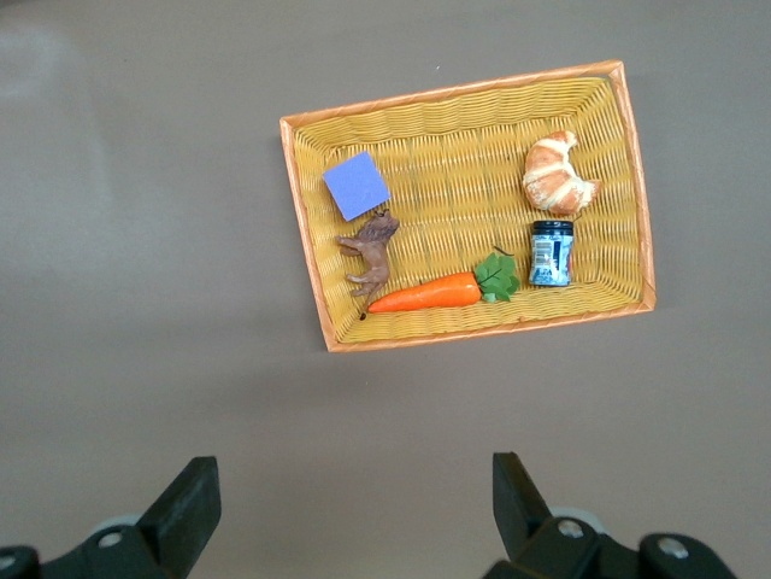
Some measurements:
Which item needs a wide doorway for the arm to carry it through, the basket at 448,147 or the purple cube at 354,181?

The basket.

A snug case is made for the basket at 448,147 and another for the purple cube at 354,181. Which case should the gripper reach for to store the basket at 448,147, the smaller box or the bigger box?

The bigger box.

